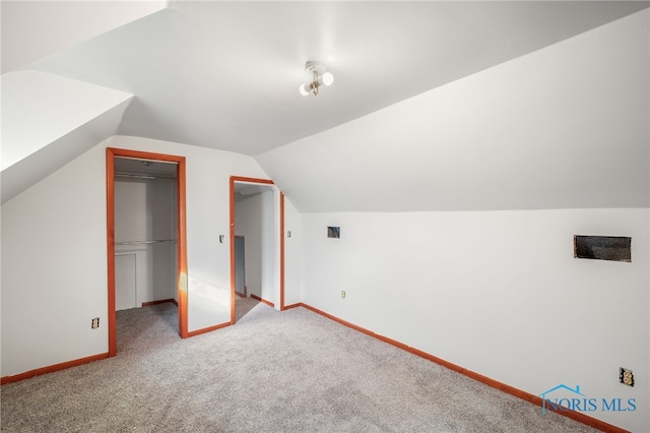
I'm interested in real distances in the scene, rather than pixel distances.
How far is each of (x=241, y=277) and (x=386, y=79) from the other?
15.2ft

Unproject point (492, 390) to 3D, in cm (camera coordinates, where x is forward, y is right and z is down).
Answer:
(231, 142, 148)

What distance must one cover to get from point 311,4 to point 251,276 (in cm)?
469

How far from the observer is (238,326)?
3709mm

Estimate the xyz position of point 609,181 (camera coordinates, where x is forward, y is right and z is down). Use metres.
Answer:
(1.76, 1.85, -0.23)

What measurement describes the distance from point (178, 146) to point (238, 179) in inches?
32.8

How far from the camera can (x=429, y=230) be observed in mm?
2854

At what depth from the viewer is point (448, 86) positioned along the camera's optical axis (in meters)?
1.83

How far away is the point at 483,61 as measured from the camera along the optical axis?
5.17ft

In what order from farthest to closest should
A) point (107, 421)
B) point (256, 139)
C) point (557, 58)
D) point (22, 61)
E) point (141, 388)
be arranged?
point (256, 139) > point (141, 388) > point (107, 421) > point (557, 58) > point (22, 61)

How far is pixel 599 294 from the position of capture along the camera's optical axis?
6.28ft

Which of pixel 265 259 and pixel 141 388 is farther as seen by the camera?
pixel 265 259

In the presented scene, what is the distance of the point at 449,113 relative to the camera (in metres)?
1.95

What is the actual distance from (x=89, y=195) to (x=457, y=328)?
3.93 m

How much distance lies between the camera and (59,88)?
68.3 inches

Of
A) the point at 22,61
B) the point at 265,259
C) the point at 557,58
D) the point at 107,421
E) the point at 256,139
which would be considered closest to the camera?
the point at 22,61

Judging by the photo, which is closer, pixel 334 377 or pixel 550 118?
pixel 550 118

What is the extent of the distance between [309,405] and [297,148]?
2.56m

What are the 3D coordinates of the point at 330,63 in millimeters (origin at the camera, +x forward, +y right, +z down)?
(1635, 34, -921)

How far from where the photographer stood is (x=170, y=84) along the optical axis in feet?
6.20

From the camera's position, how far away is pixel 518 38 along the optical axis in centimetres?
138

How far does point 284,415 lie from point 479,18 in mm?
2718

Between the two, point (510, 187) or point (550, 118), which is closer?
point (550, 118)
